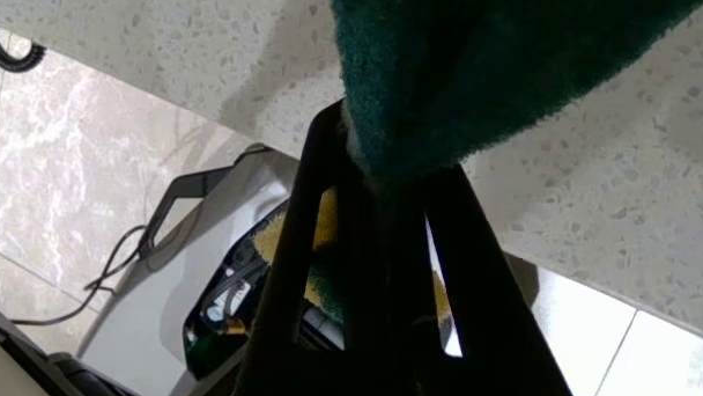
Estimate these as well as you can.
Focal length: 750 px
[request] Which is nearer to the camera, would you say: the point at column 31, row 138 or the point at column 224, row 330?
[reply] The point at column 224, row 330 is nearer the lens.
[request] Which is nearer to the camera, would you say: the point at column 164, row 149 or the point at column 156, row 279?
[reply] The point at column 156, row 279 is nearer the lens.
[request] Which is nearer to the camera, would you say: the point at column 89, row 215 or the point at column 608, row 141?
[reply] The point at column 608, row 141 is nearer the lens.
